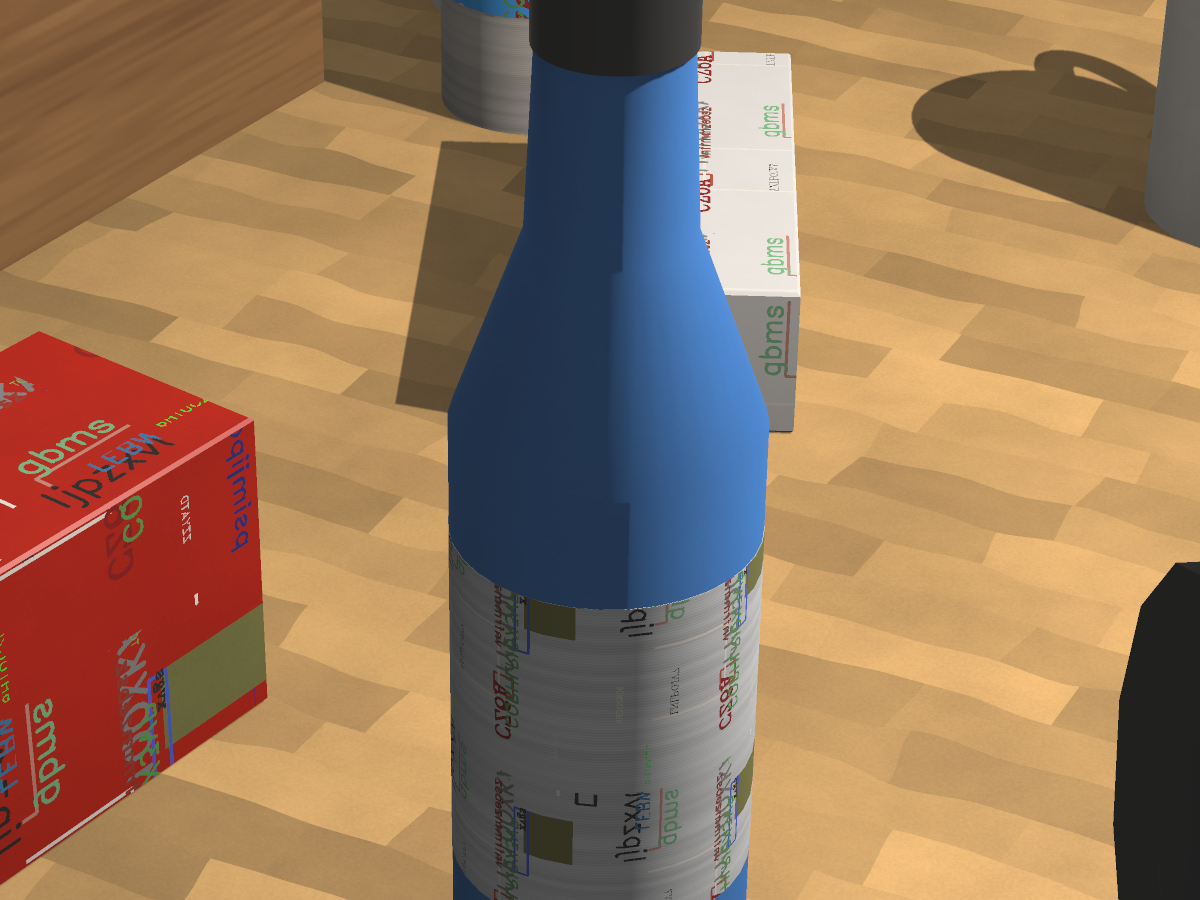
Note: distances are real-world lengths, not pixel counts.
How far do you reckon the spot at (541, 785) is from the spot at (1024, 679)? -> 19.5 centimetres.
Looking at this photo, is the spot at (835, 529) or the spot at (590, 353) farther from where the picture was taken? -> The spot at (835, 529).
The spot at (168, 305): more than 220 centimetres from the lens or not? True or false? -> False.
